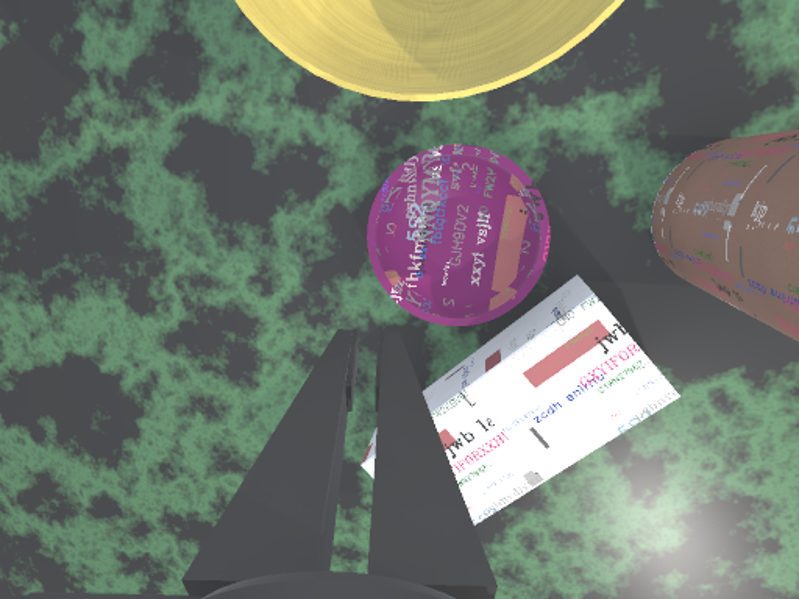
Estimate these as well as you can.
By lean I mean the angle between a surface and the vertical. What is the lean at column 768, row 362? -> approximately 90 degrees
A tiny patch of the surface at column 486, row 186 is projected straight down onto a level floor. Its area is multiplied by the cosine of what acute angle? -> approximately 34 degrees
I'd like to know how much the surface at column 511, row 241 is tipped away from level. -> approximately 33 degrees
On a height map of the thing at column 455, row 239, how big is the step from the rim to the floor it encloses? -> approximately 19 millimeters
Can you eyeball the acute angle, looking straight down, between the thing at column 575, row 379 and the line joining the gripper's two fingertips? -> approximately 43 degrees
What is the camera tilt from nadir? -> approximately 17 degrees
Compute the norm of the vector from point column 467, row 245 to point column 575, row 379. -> approximately 79 millimeters
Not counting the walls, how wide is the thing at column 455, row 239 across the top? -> approximately 74 millimeters
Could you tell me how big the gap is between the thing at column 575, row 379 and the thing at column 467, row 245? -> approximately 11 millimeters
